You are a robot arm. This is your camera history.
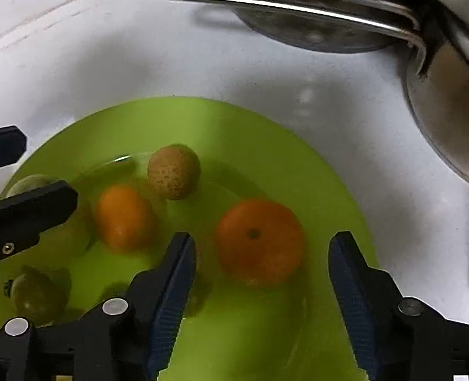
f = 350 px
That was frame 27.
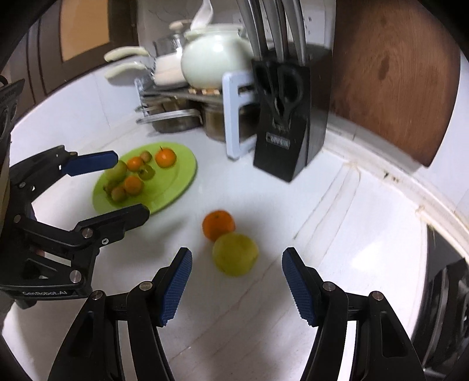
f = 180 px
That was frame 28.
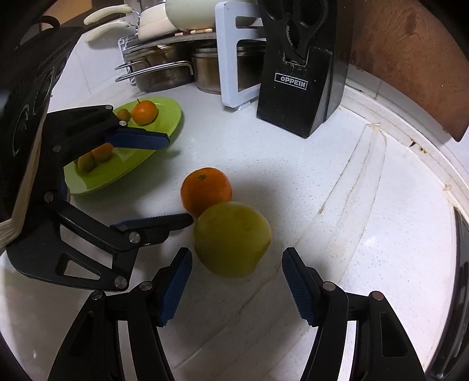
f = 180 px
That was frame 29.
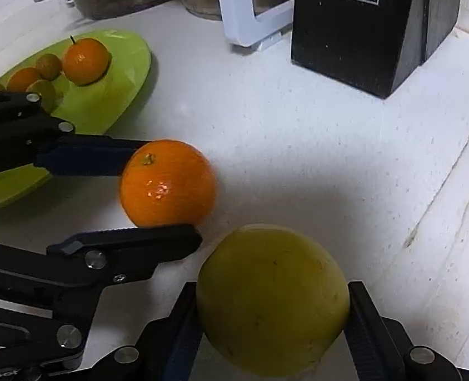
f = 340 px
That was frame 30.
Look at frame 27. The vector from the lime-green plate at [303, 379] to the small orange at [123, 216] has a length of 111 millimetres.
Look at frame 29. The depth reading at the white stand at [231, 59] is 171 millimetres.
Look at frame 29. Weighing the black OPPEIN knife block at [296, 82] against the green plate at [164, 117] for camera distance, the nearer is the black OPPEIN knife block.
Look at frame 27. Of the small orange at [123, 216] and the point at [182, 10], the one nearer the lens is the small orange at [123, 216].
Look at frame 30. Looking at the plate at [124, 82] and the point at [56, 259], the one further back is the plate at [124, 82].
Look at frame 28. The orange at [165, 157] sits 313 millimetres from the camera.
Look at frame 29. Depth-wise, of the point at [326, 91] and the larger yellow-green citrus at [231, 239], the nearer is the larger yellow-green citrus at [231, 239].
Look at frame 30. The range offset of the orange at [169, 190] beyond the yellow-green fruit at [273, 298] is 42 millimetres.
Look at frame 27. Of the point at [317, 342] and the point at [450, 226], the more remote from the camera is the point at [450, 226].
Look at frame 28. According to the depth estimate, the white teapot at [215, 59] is 223 millimetres from the camera.
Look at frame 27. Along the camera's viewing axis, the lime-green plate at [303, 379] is 140 millimetres out.
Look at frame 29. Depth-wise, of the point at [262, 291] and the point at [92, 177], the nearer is the point at [262, 291].
